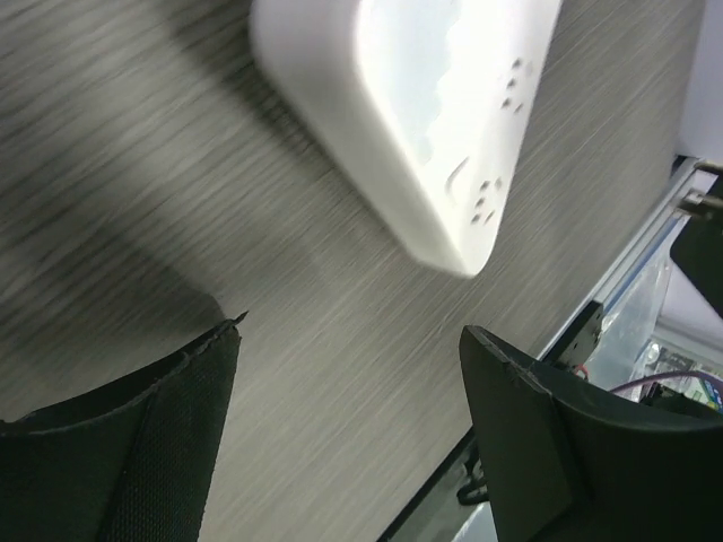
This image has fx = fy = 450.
Should the end effector go left or right so it's aligned with the white socket block?
[A] left
[B] right
B
Give me the range from the camera to the white socket block.
[A] 2.8 cm
[B] 10.9 cm
[C] 5.5 cm
B
